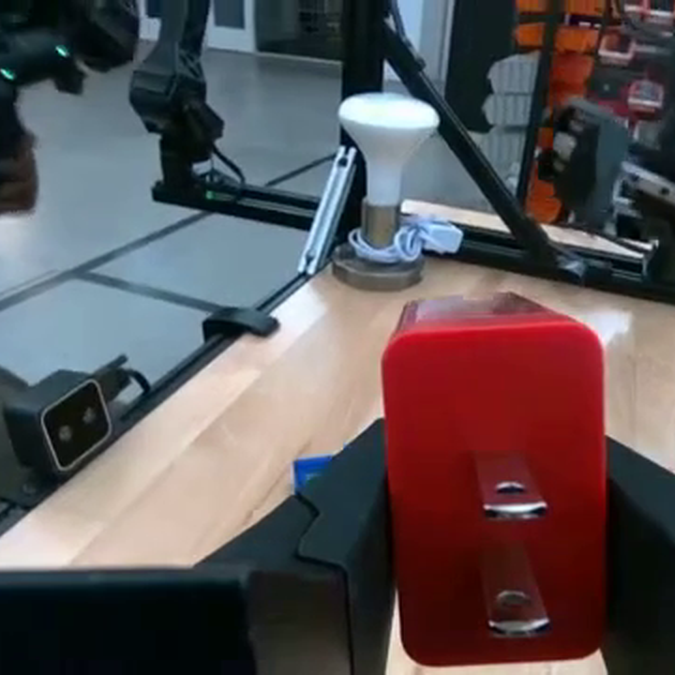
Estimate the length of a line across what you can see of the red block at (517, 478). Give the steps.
Real size ≈ 2.8 cm
Opposite edges: (389, 481), (604, 477)
Size in the image = √((604 − 389)² + (481 − 477)²) = 215 px
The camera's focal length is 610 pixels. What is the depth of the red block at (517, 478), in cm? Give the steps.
Depth = focal length × real size / size in the image = 610 × 2.8 / 215 = 7.9 cm
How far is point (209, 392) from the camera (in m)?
0.441
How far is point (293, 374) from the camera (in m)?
0.472
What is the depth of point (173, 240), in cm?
284.7
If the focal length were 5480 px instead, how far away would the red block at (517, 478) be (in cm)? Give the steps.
Depth = focal length × real size / size in the image = 5480 × 2.8 / 215 = 71.4 cm
